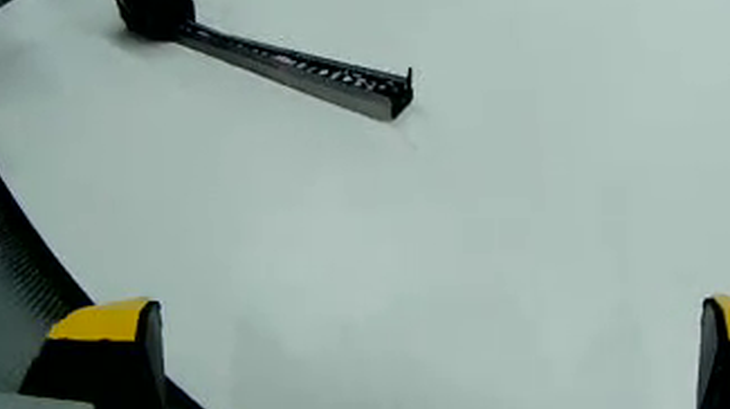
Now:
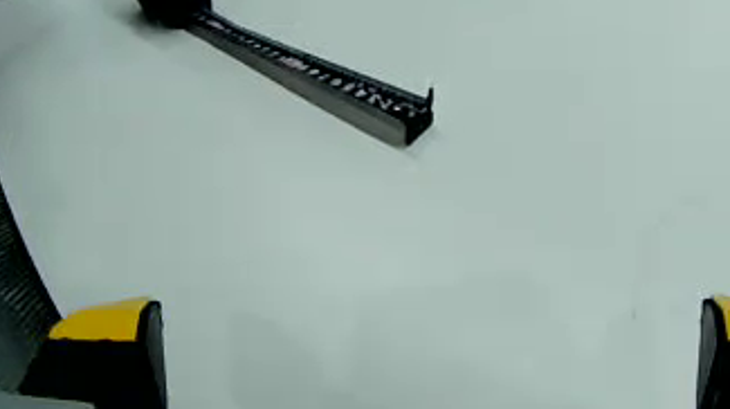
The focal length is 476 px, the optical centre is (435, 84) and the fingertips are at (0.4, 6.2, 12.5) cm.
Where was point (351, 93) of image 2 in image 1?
[338, 79]
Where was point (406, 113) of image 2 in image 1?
[390, 90]
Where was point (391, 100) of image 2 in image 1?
[375, 81]
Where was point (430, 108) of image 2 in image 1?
[410, 86]
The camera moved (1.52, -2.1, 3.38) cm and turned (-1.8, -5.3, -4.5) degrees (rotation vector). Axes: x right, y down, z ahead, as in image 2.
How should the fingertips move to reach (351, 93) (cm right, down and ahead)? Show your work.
Match in image 1: (338, 79)
Lens distortion: small
Without the rotation = (338, 79) rotated by (1.8, 5.3, 4.5) degrees = (384, 58)
Shift in y = 58 − 93 = -35 px
Pixels from centre = 58 − 84 = -26 px
Depth = (focal length × move down − pixels from centre × move ahead) / shift = (476 × (-2.1) − (-26) × 3.38) / (-35) = (-999.6 − (-87.88)) / (-35) = -911.72 / (-35) = 26.0 cm
Right of the camera = (x − centre x) × depth / focal length = (351 − 435) × 26.0 / 476 = -4.6 cm
Down from the camera = (y − centre y) × depth / focal length = (93 − 84) × 26.0 / 476 = 0.5 cm
From the fingertips = (right, down, depth) − fingertips = (-4.6, 0.5, 26.0) − (0.4, 6.2, 12.5) = (-5.0, -5.7, 13.5) cm
Would closing now pinch that exact spot? no
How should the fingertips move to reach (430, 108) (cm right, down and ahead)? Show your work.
Match in image 1: (410, 86)
Lens distortion: small
Without the rotation = (410, 86) rotated by (1.8, 5.3, 4.5) degrees = (455, 71)
Shift in y = 71 − 108 = -37 px
Pixels from centre = 71 − 84 = -13 px
Depth = (focal length × move down − pixels from centre × move ahead) / shift = (476 × (-2.1) − (-13) × 3.38) / (-37) = (-999.6 − (-43.94)) / (-37) = -955.66 / (-37) = 25.8 cm
Right of the camera = (x − centre x) × depth / focal length = (430 − 435) × 25.8 / 476 = -0.3 cm
Down from the camera = (y − centre y) × depth / focal length = (108 − 84) × 25.8 / 476 = 1.3 cm
From the fingertips = (right, down, depth) − fingertips = (-0.3, 1.3, 25.8) − (0.4, 6.2, 12.5) = (-0.7, -4.9, 13.3) cm
Would closing now pinch that exact spot? no
